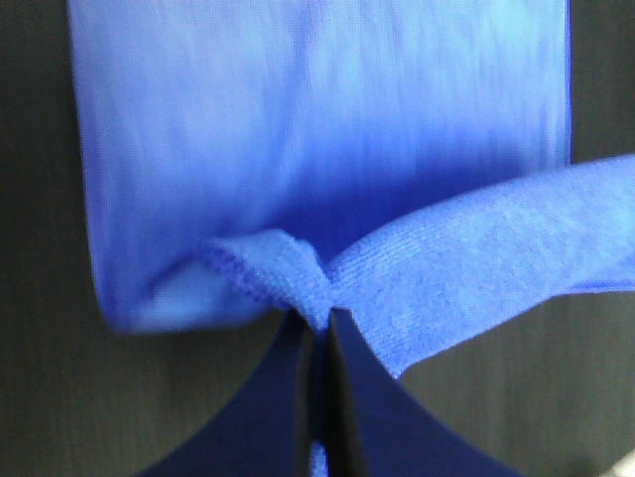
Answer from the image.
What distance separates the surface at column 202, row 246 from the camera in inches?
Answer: 8 inches
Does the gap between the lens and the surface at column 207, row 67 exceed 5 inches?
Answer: Yep
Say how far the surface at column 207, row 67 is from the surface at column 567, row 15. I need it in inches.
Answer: 10 inches
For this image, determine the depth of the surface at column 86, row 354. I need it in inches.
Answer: 7 inches
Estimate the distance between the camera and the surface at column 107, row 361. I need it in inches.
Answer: 7 inches
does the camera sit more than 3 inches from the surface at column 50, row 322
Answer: Yep
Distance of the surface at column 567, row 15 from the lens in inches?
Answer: 13 inches
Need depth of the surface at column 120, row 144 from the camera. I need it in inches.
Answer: 7 inches
